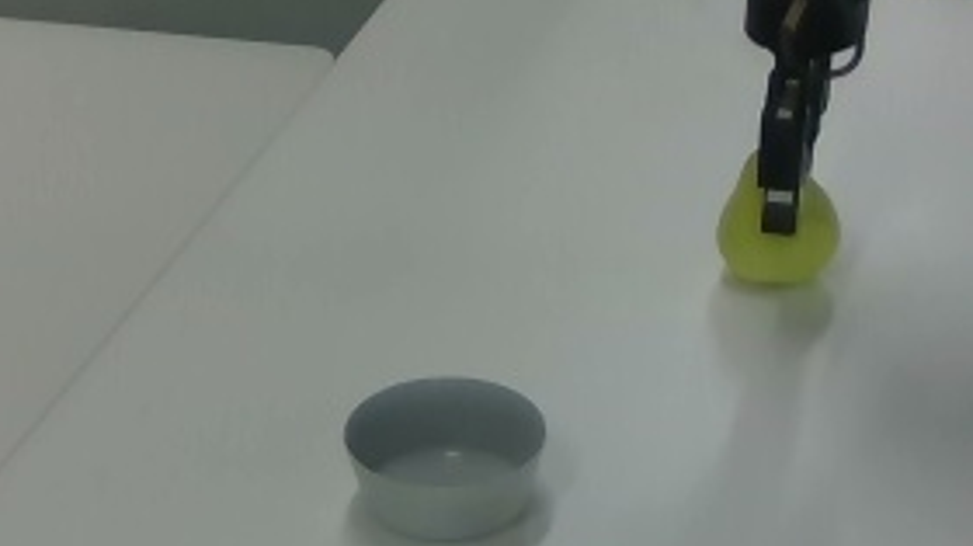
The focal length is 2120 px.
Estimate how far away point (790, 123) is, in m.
1.29
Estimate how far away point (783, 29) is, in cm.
128.9
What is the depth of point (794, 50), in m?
1.29
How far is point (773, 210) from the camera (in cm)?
136.1
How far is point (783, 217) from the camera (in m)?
1.36
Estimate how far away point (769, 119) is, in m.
1.29
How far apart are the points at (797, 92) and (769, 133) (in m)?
0.03
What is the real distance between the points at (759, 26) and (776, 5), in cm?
2.1
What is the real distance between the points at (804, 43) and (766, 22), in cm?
2.7
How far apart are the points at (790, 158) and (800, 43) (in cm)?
6.9
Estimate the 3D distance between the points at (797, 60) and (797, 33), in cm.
1.8
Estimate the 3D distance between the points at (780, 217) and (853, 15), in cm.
13.9
